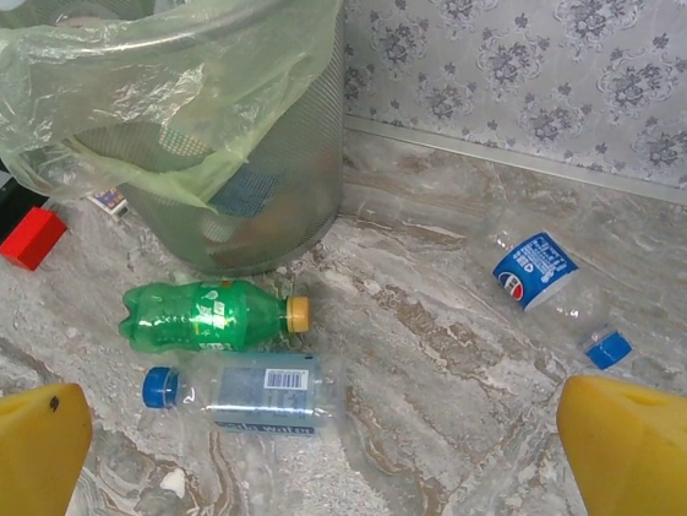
**Question:** Can I get the width of the green soda bottle at <207, 314> (mm)?
**Answer:** 55

**Question:** I need to know which is nearer the camera, the green soda bottle at <207, 314> or the bin at <232, 38>.
**Answer:** bin

**Question:** How long does the green soda bottle at <207, 314> measure from end to end (mm)?
**Answer:** 156

**Question:** If you stretched a string from the bin at <232, 38> straight to the small red block at <32, 237>, how long would it be (mm)?
**Answer:** 373

**Question:** How much length does the small red block at <32, 237> have (mm)?
**Answer:** 64

